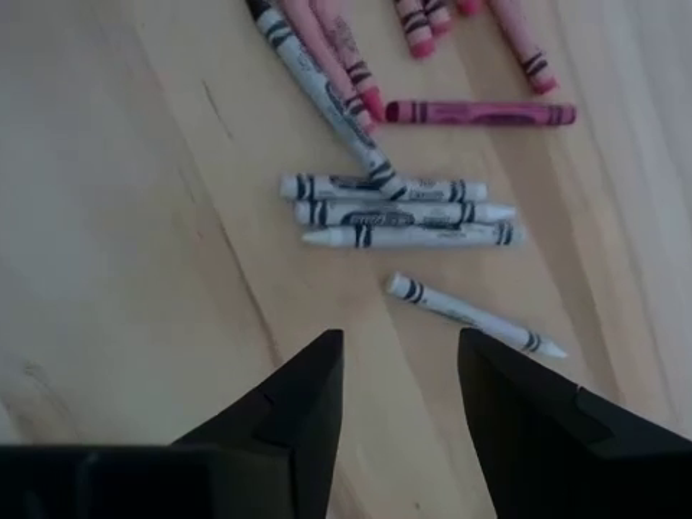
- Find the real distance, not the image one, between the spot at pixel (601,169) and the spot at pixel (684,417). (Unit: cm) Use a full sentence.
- Measured point to point, the spot at pixel (601,169) and the spot at pixel (684,417) are 13.8 cm apart.
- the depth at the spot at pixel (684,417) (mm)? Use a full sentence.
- The depth of the spot at pixel (684,417) is 233 mm.
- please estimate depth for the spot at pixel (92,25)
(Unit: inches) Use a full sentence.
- The spot at pixel (92,25) appears at a camera distance of 6.2 in.
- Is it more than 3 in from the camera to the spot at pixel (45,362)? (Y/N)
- Y.
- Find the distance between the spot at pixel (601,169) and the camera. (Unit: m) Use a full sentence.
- Seen from the camera, the spot at pixel (601,169) lies at a depth of 0.206 m.
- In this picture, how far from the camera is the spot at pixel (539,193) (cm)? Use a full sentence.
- The spot at pixel (539,193) has a depth from the camera of 20.1 cm.
